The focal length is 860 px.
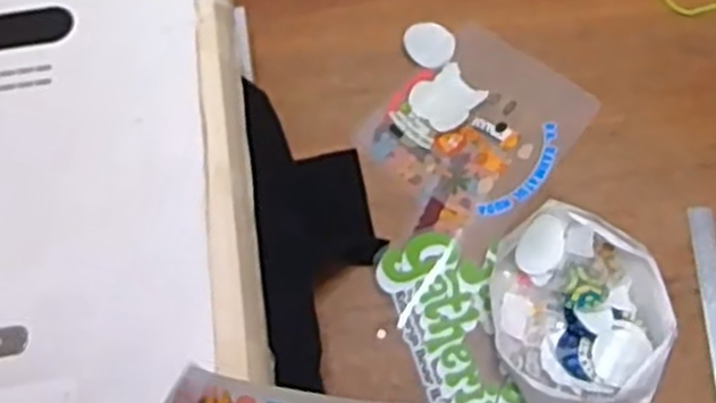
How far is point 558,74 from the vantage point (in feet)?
3.220

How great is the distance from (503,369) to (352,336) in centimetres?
15.2

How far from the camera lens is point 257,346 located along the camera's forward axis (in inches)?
27.78

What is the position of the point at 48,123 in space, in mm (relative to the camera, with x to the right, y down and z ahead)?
(-278, -72, 785)

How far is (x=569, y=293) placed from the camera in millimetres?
847

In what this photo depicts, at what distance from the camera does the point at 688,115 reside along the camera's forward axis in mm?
956

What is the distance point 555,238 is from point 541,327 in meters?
0.093

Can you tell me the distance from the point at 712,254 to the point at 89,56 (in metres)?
0.650

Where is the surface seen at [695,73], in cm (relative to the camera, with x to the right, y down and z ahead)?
(39.1, -14.9, 97.3)

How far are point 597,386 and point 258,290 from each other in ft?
1.093

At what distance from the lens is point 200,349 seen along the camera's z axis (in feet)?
2.257

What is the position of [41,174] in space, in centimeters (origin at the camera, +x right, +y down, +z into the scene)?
(-27.6, -2.5, 76.3)

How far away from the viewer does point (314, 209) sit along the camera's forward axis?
2.876ft

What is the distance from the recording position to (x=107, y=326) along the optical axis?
70.1cm

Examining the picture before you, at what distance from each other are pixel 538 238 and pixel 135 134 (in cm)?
41.0

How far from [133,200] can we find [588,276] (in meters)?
0.440

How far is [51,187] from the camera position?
75.5cm

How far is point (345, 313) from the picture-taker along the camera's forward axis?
2.860 ft
